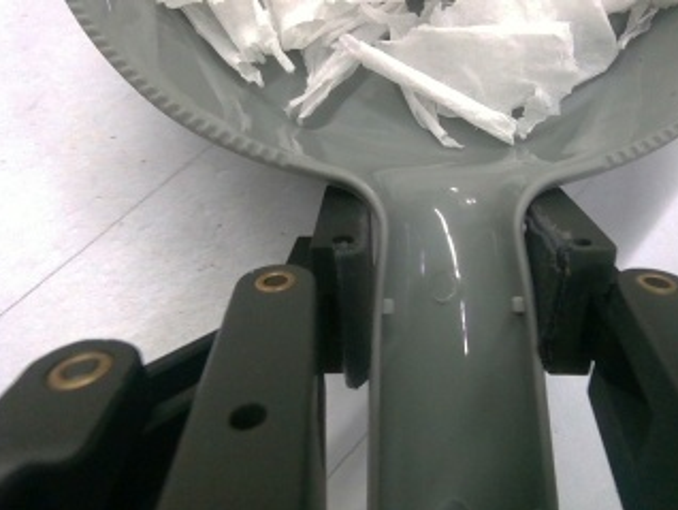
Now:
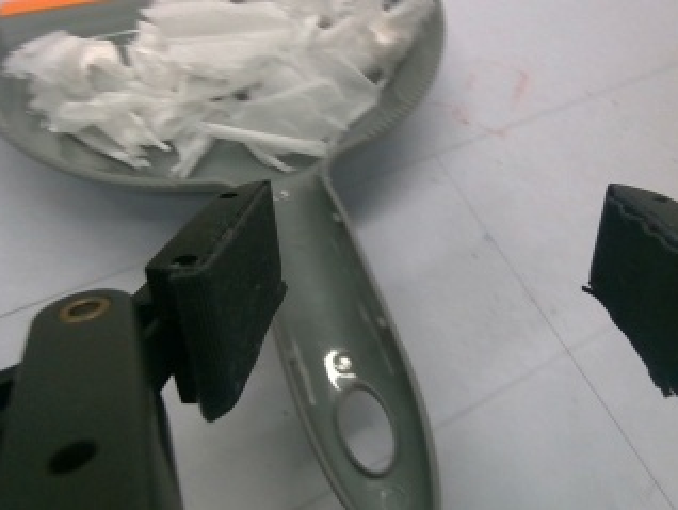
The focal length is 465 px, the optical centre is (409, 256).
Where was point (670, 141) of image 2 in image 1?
out of view
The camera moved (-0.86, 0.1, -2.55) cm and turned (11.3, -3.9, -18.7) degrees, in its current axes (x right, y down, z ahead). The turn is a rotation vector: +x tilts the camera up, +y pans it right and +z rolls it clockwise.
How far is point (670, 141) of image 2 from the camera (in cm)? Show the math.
Match in image 1: out of view, so can't triangulate
Estimated depth ≈ 20.6 cm
